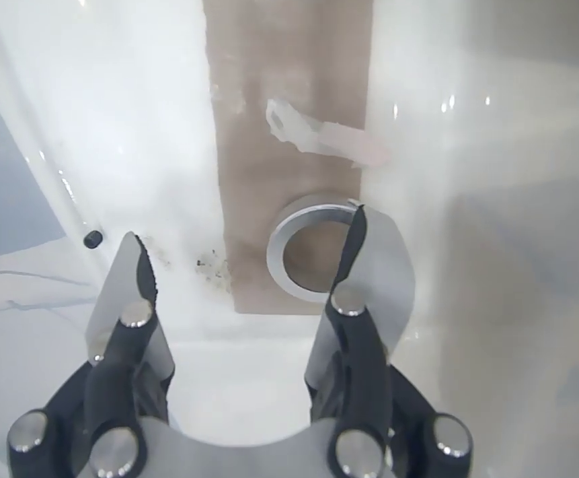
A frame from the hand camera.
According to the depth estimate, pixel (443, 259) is 16 cm from the camera.
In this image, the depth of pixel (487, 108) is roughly 12 cm.
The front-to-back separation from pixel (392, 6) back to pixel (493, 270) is 5 cm.
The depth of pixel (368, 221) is 11 cm.
